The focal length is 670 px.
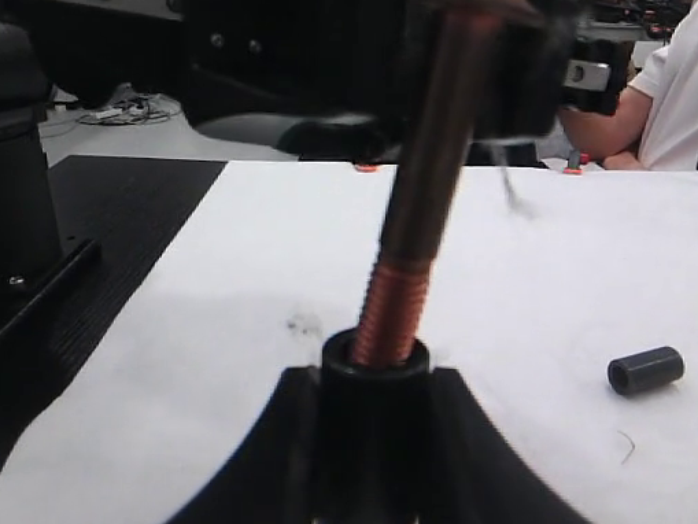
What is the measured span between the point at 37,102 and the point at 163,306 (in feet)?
0.428

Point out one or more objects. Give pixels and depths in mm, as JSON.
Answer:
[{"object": "sleeve", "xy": [368, 450], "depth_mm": 100}]

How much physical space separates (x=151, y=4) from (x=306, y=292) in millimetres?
281

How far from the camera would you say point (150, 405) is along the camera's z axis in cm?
31.9

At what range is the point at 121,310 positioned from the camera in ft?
1.299

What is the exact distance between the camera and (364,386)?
0.097m

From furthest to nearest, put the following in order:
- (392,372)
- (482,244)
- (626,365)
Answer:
(482,244) > (626,365) > (392,372)

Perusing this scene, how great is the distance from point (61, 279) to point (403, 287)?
361 millimetres

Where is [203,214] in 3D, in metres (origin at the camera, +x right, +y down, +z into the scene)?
(-0.113, -0.037, 0.522)

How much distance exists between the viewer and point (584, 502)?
10.35 inches

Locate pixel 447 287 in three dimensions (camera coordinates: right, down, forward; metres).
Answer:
(0.062, 0.016, 0.418)

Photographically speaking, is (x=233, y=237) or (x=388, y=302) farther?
(x=233, y=237)

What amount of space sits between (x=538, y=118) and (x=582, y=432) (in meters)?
0.239

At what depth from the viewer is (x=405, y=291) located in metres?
0.095

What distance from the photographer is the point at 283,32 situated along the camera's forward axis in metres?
0.121

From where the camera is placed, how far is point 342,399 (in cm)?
9.9

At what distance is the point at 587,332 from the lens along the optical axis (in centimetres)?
37.0

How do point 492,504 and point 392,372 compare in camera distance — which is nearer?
point 492,504
